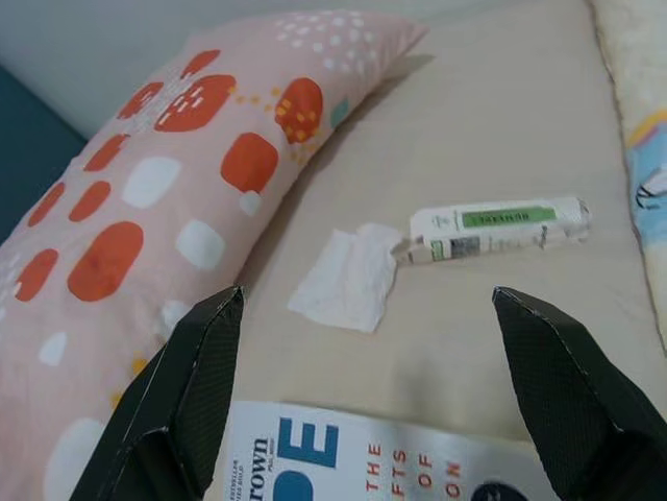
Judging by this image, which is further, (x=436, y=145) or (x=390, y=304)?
(x=436, y=145)

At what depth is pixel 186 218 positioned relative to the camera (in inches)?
14.23

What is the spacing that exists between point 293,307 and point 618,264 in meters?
0.26

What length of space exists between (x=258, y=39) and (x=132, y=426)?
506 millimetres

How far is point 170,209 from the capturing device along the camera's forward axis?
36.5 cm

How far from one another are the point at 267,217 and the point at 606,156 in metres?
0.31

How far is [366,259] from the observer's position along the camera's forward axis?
366 mm

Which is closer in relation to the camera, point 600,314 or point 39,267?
point 600,314

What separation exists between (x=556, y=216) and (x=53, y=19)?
40.07 inches

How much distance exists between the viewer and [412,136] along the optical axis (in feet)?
1.61

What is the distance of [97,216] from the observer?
37.9 cm

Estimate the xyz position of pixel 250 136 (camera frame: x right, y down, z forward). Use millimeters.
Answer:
(-77, -103, 406)

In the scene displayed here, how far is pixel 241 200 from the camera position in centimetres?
38.4

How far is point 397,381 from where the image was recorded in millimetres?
308

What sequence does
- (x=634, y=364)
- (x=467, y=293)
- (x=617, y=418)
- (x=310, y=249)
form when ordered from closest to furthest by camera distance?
(x=617, y=418)
(x=634, y=364)
(x=467, y=293)
(x=310, y=249)

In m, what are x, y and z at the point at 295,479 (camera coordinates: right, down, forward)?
(-0.020, 0.136, 0.244)

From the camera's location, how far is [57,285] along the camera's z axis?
346mm
